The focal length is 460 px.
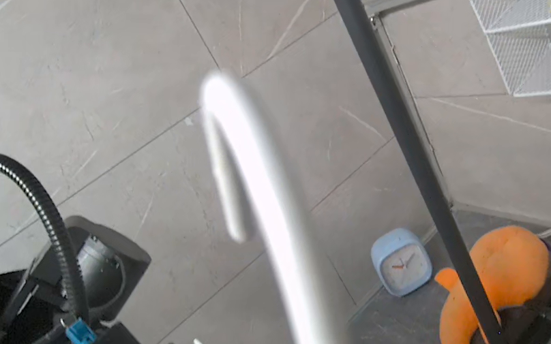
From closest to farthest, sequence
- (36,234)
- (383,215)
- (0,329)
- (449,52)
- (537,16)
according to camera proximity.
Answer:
(0,329) < (537,16) < (36,234) < (449,52) < (383,215)

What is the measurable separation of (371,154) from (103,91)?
1.538 ft

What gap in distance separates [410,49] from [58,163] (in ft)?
1.904

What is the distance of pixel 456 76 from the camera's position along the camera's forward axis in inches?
29.39

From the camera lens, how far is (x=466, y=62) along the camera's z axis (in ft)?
2.334

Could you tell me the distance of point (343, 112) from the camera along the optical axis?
851 mm

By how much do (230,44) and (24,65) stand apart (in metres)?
0.275

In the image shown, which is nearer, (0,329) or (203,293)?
(0,329)

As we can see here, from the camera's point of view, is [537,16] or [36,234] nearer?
[537,16]

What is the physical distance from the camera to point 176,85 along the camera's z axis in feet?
2.395

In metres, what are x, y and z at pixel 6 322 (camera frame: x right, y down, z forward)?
(-0.185, 0.101, 0.351)

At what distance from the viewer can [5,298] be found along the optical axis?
373mm

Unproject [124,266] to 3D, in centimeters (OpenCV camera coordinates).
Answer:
(-11.1, 6.8, 36.8)

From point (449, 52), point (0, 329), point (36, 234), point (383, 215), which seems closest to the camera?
point (0, 329)

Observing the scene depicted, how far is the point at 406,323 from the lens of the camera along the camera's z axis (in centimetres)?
71.8

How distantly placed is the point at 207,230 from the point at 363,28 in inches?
17.85

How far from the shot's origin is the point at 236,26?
0.760m

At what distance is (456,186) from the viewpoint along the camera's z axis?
35.58 inches

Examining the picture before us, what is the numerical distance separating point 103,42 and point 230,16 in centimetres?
18.8

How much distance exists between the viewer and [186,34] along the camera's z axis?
0.730 meters

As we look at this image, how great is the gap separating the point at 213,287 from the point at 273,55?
1.224 ft

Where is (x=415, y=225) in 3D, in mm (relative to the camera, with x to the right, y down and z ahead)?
(300, 106, 935)
